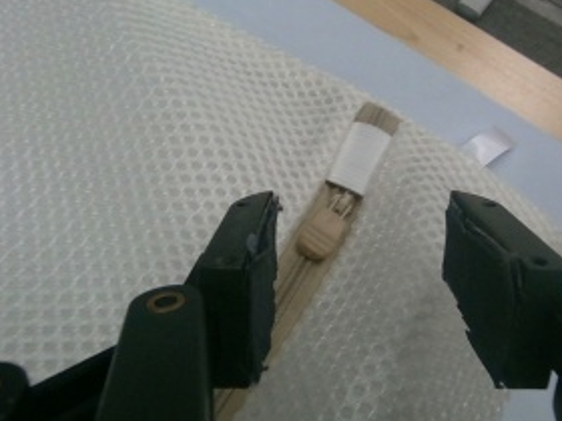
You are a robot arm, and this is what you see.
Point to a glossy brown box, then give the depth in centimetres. Not in the image.
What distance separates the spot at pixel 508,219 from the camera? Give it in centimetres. 8.2
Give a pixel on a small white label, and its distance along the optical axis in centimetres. 486,145, 15.3 centimetres
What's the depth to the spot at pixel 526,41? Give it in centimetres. 111.1
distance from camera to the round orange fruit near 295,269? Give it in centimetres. No round orange fruit visible.
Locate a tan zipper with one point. 296,287
